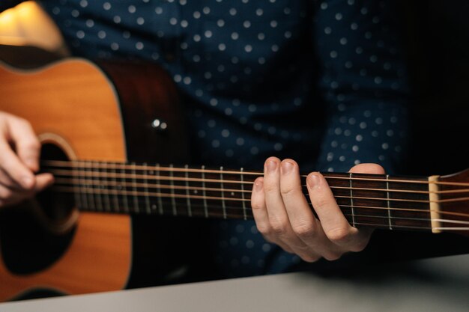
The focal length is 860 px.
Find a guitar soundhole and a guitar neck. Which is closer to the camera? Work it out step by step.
Guitar soundhole: at (51, 197), depth ≈ 89.7 cm
Guitar neck: at (234, 194), depth ≈ 72.8 cm
Depths: 72.8 < 89.7
Closer: guitar neck
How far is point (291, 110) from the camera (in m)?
0.874
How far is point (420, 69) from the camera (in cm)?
112.5
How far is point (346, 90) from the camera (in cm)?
85.6
